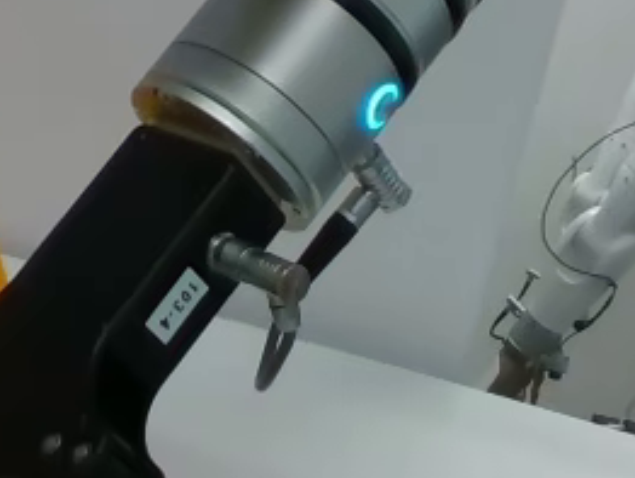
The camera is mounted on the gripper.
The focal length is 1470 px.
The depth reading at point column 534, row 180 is 263cm.
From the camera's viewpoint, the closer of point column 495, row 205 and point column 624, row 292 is point column 495, row 205.
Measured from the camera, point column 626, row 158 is 203cm away.
